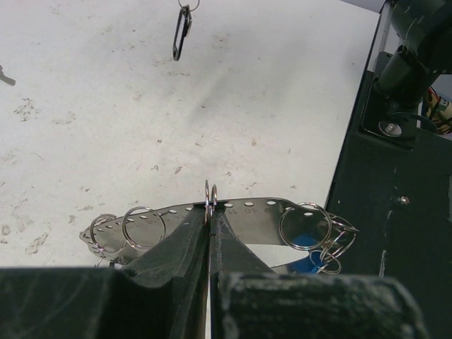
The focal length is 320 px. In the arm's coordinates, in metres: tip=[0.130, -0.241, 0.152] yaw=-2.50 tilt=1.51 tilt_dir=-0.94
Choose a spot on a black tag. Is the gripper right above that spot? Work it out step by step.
Black tag: at (184, 23)
Where the gripper would land: (191, 298)
Error right in the picture ≈ -0.038 m
Error up in the picture ≈ 0.408 m
Picture right, in the arm's axes = (cos(yaw), sin(yaw)) = (cos(-2.50), sin(-2.50)) = (-0.801, -0.598)
Picture up, in the arm's axes = (-sin(yaw), cos(yaw)) = (0.598, -0.801)
Move = error right × picture right + error up × picture up = -0.038 × (-0.801, -0.598) + 0.408 × (0.598, -0.801) = (0.274, -0.304) m
Target = tip + move = (0.130, -0.241) + (0.274, -0.304) = (0.404, -0.545) m
Length of the move = √(0.274² + (-0.304)²) = 0.409 m
Lined up (within 0.02 m)? 0.409 ≥ 0.02, so no
